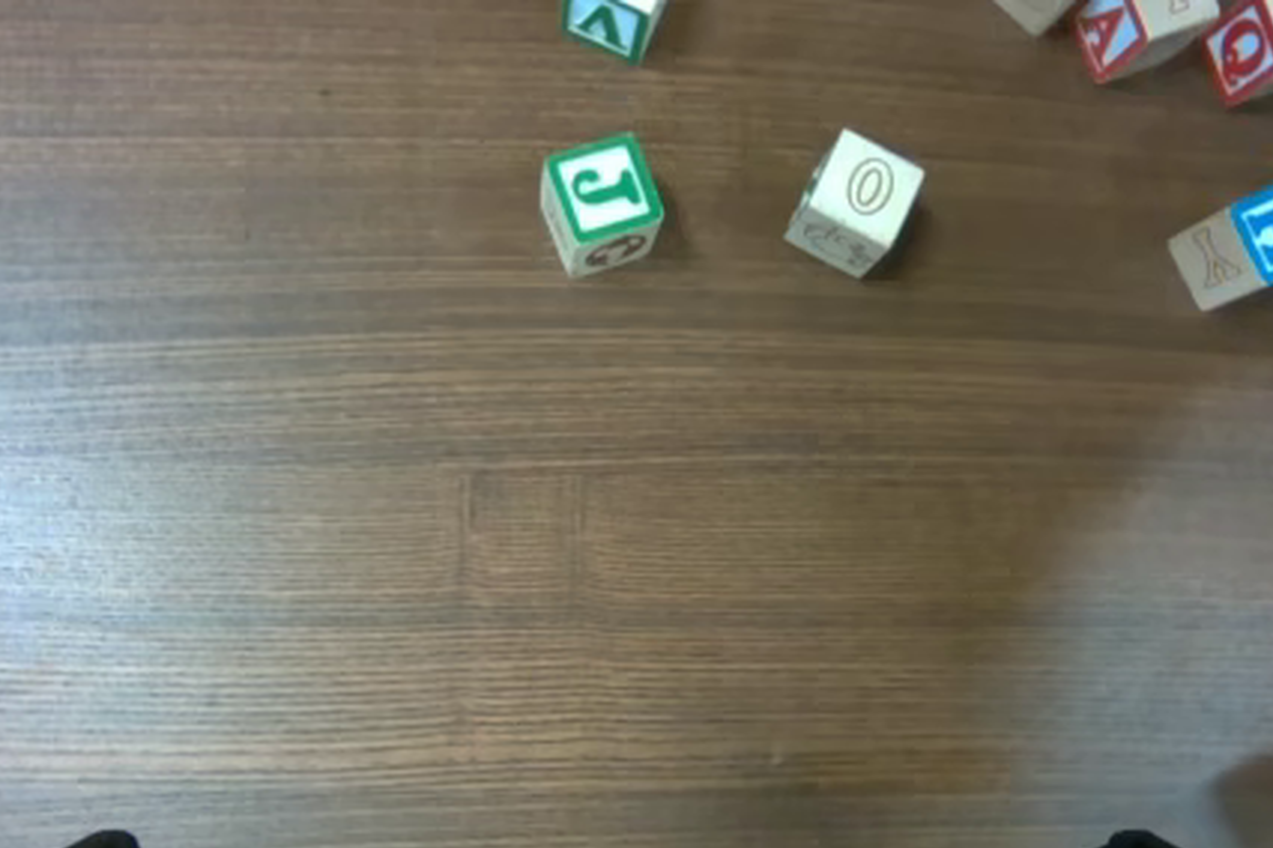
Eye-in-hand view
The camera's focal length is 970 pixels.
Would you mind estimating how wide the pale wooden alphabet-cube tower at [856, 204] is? 1.3 inches
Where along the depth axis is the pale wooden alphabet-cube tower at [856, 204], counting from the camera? It's roughly 12.1 inches from the lens.
